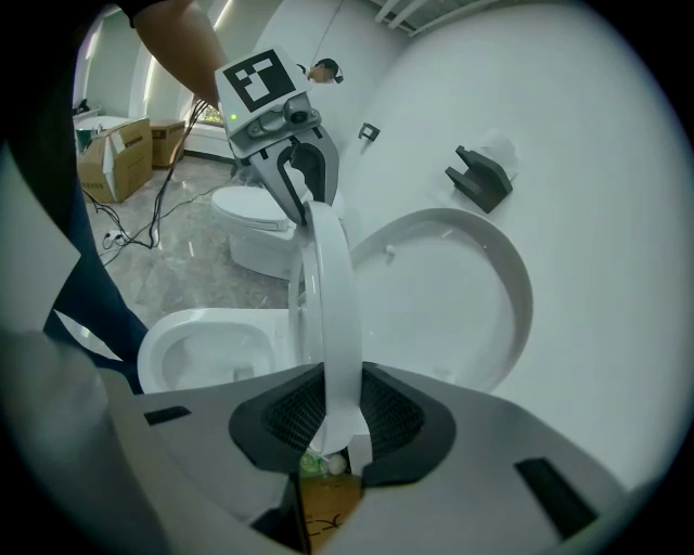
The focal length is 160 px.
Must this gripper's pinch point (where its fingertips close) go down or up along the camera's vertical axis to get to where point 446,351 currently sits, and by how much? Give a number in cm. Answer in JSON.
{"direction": "down", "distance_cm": 6.3}

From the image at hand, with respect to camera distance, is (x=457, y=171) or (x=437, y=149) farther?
(x=437, y=149)

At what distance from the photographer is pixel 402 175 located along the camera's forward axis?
72.3cm

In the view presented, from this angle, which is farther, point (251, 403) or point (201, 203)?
point (201, 203)

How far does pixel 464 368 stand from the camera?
0.624 ft

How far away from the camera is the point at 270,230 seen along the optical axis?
32.39 inches

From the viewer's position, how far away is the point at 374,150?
3.504ft

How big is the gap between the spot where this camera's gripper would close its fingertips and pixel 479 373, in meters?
0.214

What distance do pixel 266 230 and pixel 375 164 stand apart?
0.846 metres

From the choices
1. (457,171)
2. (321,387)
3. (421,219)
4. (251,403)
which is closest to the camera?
(251,403)

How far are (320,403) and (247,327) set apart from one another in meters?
0.490

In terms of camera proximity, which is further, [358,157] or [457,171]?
[358,157]

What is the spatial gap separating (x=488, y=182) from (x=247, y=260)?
1280 millimetres

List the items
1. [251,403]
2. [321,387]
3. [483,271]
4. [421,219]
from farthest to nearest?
1. [421,219]
2. [483,271]
3. [321,387]
4. [251,403]

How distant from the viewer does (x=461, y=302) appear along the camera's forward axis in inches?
8.82

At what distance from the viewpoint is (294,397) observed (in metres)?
0.064

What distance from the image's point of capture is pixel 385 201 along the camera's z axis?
0.811 metres

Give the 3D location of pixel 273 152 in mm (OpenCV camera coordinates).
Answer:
(-80, -136, 143)

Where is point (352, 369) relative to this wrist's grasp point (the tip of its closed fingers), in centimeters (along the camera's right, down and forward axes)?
(1.0, 0.3, -1.4)

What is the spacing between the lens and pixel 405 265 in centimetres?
31.9

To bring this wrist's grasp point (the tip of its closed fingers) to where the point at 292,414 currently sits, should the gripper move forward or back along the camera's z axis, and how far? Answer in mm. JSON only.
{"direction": "back", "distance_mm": 46}

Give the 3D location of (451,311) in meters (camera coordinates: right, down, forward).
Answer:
(0.165, 0.054, 0.232)

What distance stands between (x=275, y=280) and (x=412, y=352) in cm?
106.5

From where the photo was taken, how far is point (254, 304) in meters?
0.933

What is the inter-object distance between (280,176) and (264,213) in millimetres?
776

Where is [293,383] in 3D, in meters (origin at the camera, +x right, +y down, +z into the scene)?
(-0.027, 0.054, 0.073)

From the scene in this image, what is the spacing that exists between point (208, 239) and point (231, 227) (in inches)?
20.02
